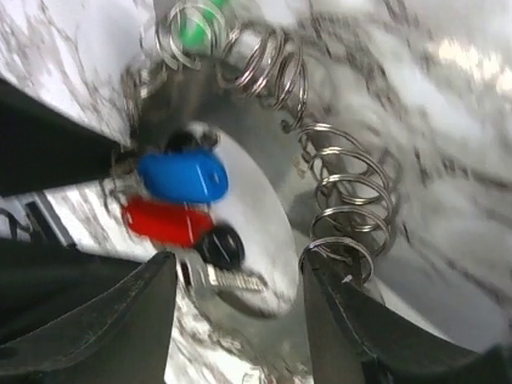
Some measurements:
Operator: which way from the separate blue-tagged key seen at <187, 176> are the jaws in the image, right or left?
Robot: Right
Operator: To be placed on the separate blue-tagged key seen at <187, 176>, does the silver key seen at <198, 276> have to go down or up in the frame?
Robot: Up
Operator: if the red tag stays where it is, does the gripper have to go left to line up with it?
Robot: Yes
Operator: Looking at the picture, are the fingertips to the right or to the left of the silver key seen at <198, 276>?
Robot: Right
